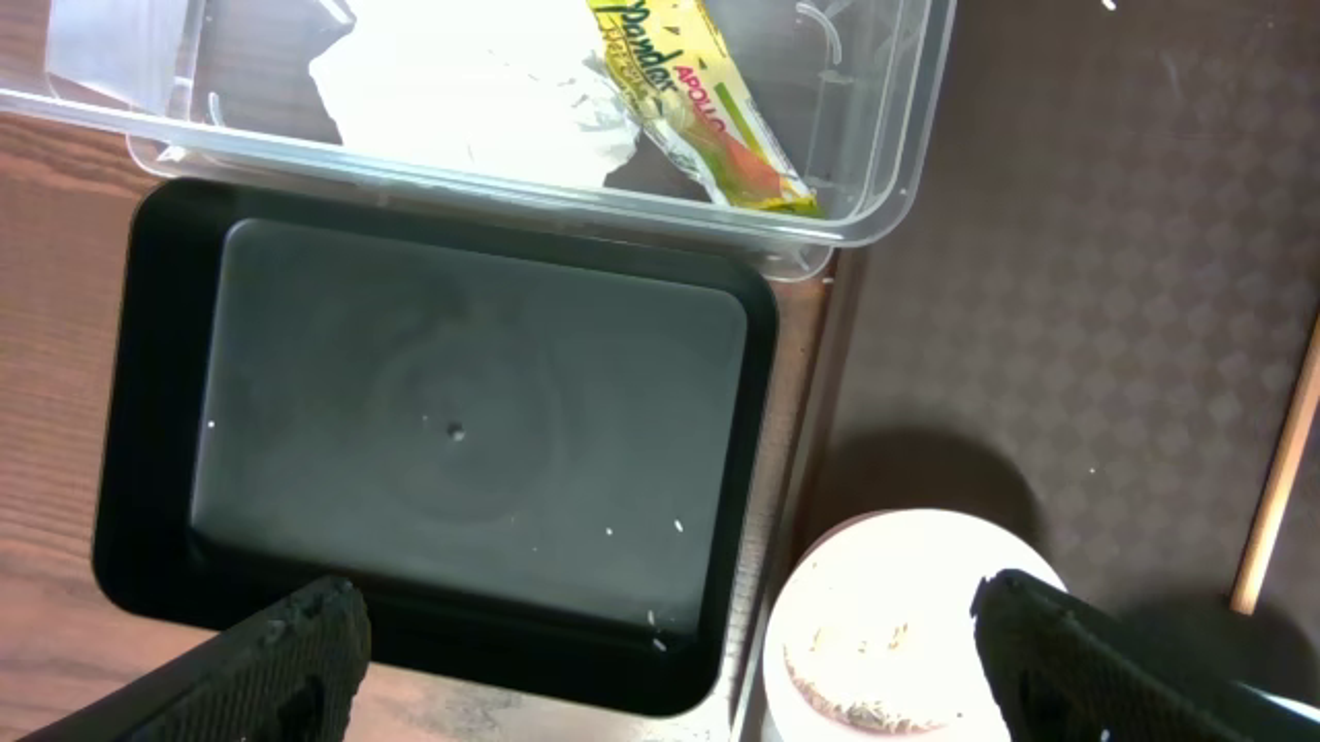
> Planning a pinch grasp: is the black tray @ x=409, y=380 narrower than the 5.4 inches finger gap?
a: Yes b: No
b
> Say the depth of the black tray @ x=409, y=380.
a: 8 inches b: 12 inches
b
